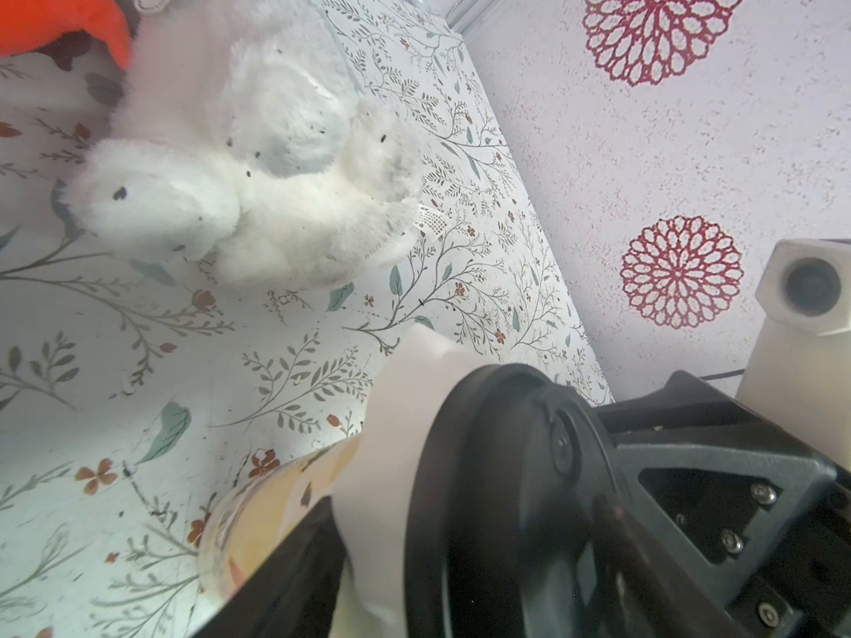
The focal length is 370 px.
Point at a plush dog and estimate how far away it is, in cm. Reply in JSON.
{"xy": [251, 160], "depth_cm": 14.2}
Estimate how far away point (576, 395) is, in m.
0.10
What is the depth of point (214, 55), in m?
0.15
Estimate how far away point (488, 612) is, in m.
0.07
